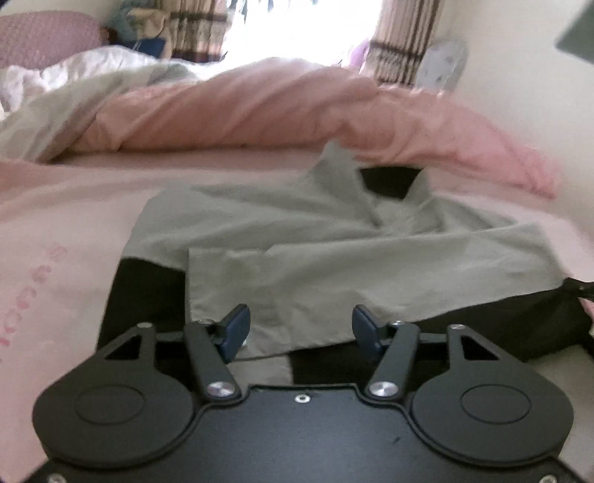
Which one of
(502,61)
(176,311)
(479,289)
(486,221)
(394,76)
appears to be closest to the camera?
(176,311)

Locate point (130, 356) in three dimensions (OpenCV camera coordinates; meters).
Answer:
(-0.060, 0.040, 0.076)

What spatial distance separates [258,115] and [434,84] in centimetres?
219.0

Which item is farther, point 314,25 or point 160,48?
point 314,25

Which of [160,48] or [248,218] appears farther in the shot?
[160,48]

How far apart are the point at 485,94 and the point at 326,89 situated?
1.918 m

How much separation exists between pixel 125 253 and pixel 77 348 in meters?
0.088

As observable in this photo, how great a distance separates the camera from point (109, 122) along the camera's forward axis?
339mm

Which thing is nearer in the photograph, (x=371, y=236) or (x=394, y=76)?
(x=371, y=236)

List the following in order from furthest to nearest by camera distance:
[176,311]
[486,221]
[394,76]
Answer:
[394,76]
[486,221]
[176,311]

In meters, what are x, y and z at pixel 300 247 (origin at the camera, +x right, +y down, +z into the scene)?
(-0.002, 0.005, 0.238)

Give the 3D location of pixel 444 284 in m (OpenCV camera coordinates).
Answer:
(0.133, 0.041, 0.234)

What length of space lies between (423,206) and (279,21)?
3.005 metres

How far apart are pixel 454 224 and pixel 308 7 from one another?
2.940 metres

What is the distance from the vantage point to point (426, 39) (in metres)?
1.742

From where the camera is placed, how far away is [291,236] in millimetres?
253

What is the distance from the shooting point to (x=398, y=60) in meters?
1.855

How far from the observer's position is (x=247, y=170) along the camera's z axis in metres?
0.390

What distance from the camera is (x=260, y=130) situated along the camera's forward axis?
17.04 inches

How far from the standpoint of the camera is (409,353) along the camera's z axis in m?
0.076

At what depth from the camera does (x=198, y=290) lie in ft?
0.588

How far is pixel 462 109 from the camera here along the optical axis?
63.4 centimetres

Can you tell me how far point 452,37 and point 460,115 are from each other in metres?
2.030
